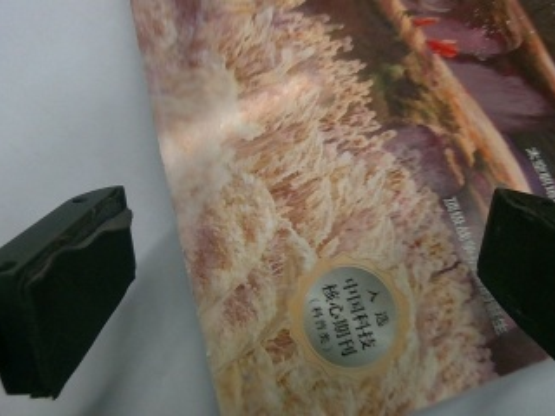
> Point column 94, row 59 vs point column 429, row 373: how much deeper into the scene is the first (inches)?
1.3 inches
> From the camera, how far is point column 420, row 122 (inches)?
4.6 inches
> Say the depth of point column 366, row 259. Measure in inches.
4.5 inches
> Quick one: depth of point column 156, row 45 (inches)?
5.3 inches
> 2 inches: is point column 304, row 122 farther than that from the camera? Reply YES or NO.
YES
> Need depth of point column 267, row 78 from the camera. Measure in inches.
5.0 inches
